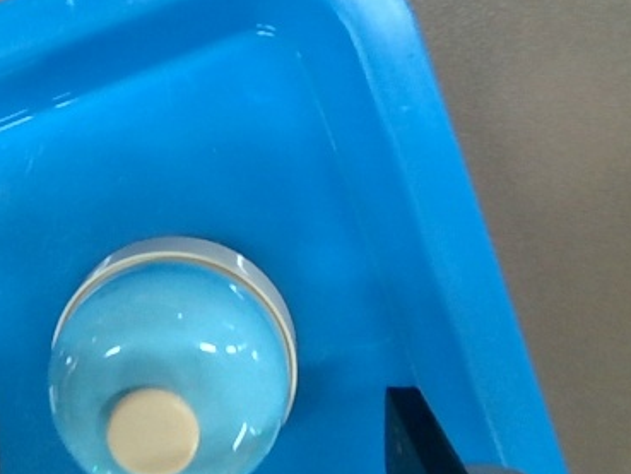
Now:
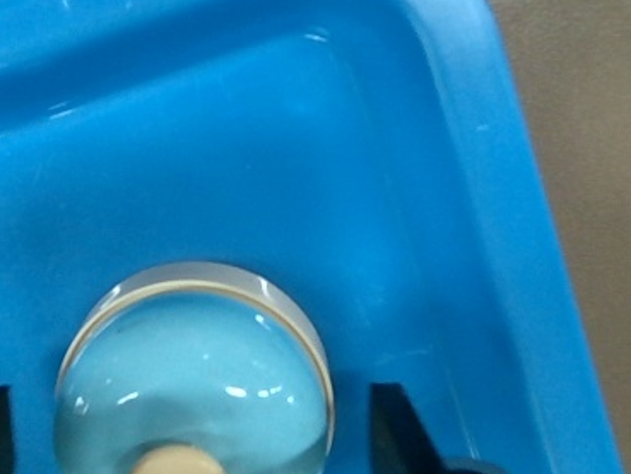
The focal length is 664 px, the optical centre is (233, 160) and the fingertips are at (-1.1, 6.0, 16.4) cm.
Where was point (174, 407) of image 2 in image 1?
[150, 358]
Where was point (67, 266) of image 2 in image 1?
[60, 243]
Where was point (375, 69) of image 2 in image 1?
[322, 61]
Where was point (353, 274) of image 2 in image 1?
[312, 250]
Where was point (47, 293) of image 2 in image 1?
[43, 268]
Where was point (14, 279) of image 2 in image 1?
[14, 257]
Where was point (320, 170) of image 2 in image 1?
[280, 154]
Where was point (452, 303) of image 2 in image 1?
[397, 274]
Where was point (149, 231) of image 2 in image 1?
[133, 210]
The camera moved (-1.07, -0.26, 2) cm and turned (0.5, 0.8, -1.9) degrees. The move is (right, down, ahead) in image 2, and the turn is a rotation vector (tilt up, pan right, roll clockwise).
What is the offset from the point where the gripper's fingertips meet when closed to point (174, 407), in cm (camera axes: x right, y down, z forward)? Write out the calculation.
Match in image 1: (150, 358)
Lens distortion: small
Without the rotation = (150, 358) rotated by (-0.5, -0.8, 1.9) degrees = (134, 362)
Shift in y = 362 - 407 = -45 px
Pixels from centre = 362 - 160 = 202 px
Depth = (focal length * move down - pixels from centre * move ahead) / shift = (664 * (-0.26) - 202 * 2) / (-45) = (-172.64 - 404) / (-45) = -576.64 / (-45) = 12.8 cm
Right of the camera = (x - centre x) * depth / focal length = (174 - 233) * 12.8 / 664 = -1.1 cm
Down from the camera = (y - centre y) * depth / focal length = (407 - 160) * 12.8 / 664 = 4.8 cm
Offset = (right, down, depth) - fingertips = (-1.1, 4.8, 12.8) - (-1.1, 6.0, 16.4) = (0.0, -1.2, -3.6) cm
If I closed now, would that point be between the fingertips? maybe
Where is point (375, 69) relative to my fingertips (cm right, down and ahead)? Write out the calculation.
Match in image 1: (322, 61)
Lens distortion: small
Without the rotation = (322, 61) rotated by (-0.5, -0.8, 1.9) degrees = (316, 70)
Shift in x = 316 - 375 = -59 px
Pixels from centre = 316 - 233 = 83 px
Depth = (focal length * move right - pixels from centre * move ahead) / shift = (664 * (-1.07) - 83 * 2) / (-59) = (-710.48 - 166) / (-59) = -876.48 / (-59) = 14.9 cm
Right of the camera = (x - centre x) * depth / focal length = (375 - 233) * 14.9 / 664 = 3.2 cm
Down from the camera = (y - centre y) * depth / focal length = (69 - 160) * 14.9 / 664 = -2.0 cm
Offset = (right, down, depth) - fingertips = (3.2, -2.0, 14.9) - (-1.1, 6.0, 16.4) = (4.3, -8.0, -1.5) cm
If I closed now, would that point be between the fingertips? no
